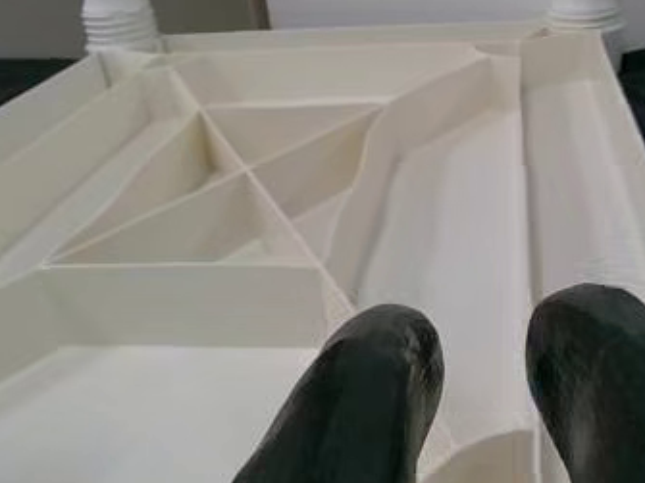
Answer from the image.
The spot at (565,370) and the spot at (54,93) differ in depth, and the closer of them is the spot at (565,370).
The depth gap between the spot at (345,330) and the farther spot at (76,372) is 0.17 m.
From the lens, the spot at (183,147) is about 0.39 m away.
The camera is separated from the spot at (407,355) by 0.08 m.
